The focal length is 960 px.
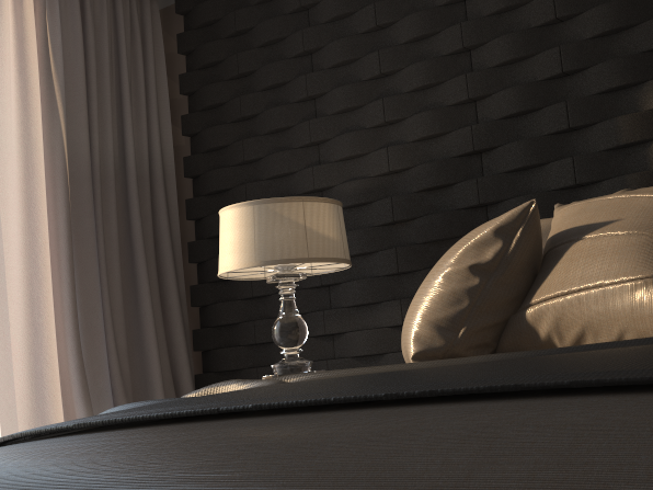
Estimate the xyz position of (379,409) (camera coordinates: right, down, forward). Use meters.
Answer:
(0.07, 0.22, 1.28)

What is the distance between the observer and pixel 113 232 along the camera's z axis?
4289 mm

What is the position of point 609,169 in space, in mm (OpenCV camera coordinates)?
(951, -253, 3151)

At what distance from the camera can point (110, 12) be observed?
4522 millimetres

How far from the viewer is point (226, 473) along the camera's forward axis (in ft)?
4.01

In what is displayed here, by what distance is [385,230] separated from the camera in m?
3.80

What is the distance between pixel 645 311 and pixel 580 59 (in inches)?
60.7

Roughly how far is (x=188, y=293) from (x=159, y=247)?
0.28m

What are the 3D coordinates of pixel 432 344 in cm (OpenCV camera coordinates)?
(24, 23, 218)

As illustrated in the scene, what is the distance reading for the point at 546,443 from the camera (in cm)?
97

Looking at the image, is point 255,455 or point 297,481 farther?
point 255,455

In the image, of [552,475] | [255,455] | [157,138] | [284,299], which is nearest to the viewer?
[552,475]

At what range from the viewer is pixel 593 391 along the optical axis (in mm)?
1119

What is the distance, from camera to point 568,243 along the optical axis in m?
2.16

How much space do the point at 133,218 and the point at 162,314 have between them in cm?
46

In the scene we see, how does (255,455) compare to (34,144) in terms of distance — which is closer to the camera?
(255,455)

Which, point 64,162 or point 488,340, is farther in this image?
point 64,162

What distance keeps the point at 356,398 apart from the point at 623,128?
6.86 ft

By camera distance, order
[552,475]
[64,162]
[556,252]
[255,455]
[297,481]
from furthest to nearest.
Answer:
[64,162], [556,252], [255,455], [297,481], [552,475]

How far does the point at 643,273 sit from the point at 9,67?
2.87 metres

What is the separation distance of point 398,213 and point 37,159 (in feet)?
4.75

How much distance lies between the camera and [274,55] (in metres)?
4.27

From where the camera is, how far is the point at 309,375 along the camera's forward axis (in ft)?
7.13
